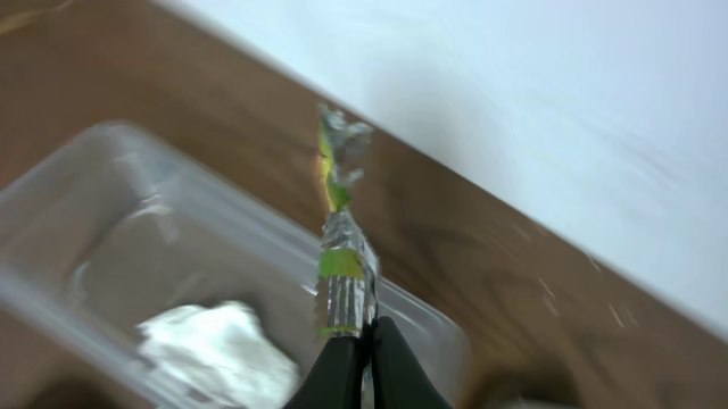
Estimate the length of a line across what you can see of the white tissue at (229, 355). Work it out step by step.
Real size ≈ 10.9 cm
Edge pixels: (142, 355), (284, 355)
Apparent size = 284 - 142 = 142 px
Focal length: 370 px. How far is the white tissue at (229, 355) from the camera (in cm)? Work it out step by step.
Depth = focal length × real size / apparent size = 370 × 10.9 / 142 = 28.4 cm
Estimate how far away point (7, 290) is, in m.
0.30
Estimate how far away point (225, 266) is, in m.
0.34
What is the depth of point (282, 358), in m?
0.29
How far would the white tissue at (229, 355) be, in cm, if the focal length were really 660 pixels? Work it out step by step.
Depth = focal length × real size / apparent size = 660 × 10.9 / 142 = 50.7 cm
